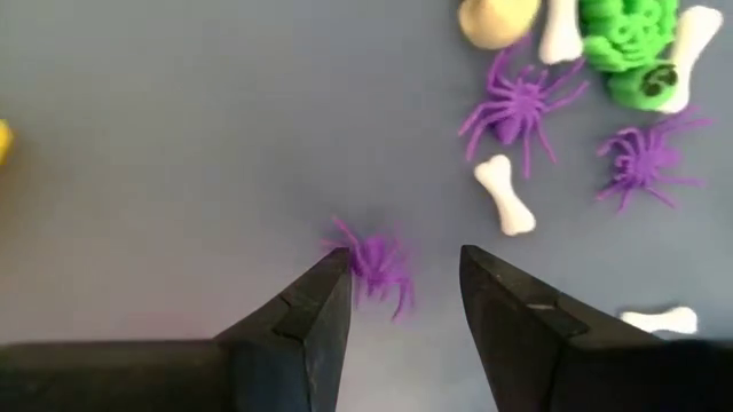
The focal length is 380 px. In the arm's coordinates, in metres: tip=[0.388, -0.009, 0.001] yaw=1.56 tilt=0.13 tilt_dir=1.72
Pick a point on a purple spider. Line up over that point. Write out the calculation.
Purple spider: pixel (375, 263)
Where the gripper would land: (398, 261)
Gap right in the picture ~ -0.007 m
Gap up in the picture ~ 0.000 m
Picture right, in the arm's axes = (cos(yaw), sin(yaw)) = (cos(1.56), sin(1.56)) = (0.011, 1.000)
Picture up, in the arm's axes = (-sin(yaw), cos(yaw)) = (-1.000, 0.011)
Move = gap right * picture right + gap up * picture up = -0.007 * (0.011, 1.000) + 0.000 * (-1.000, 0.011) = (0.000, -0.007) m
Target = tip + move = (0.388, -0.009) + (0.000, -0.007) = (0.388, -0.016) m
Distance to move = sqrt(0.000**2 + (-0.007)**2) = 0.007 m
Already lined up (within 0.02 m)? 0.007 < 0.02, so yes
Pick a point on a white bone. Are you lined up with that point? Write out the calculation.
White bone: pixel (504, 195)
Where the gripper would land: (398, 261)
Gap right in the picture ~ 0.029 m
Gap up in the picture ~ 0.022 m
Picture right, in the arm's axes = (cos(yaw), sin(yaw)) = (cos(1.56), sin(1.56)) = (0.011, 1.000)
Picture up, in the arm's axes = (-sin(yaw), cos(yaw)) = (-1.000, 0.011)
Move = gap right * picture right + gap up * picture up = 0.029 * (0.011, 1.000) + 0.022 * (-1.000, 0.011) = (-0.022, 0.029) m
Target = tip + move = (0.388, -0.009) + (-0.022, 0.029) = (0.366, 0.020) m
Distance to move = sqrt((-0.022)**2 + 0.029**2) = 0.036 m
Lined up (within 0.02 m)? 0.036 >= 0.02, so no
